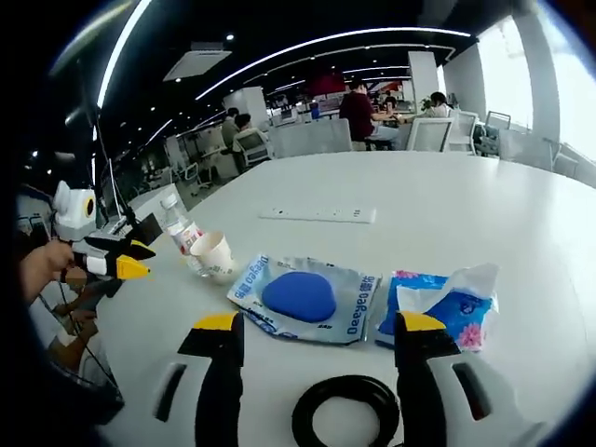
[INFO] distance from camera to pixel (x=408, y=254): 30.5cm.
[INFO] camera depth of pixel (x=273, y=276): 31.2cm.
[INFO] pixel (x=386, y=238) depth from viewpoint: 34.9cm.
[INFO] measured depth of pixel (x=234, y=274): 32.8cm.
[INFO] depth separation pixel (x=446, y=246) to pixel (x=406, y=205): 13.6cm.
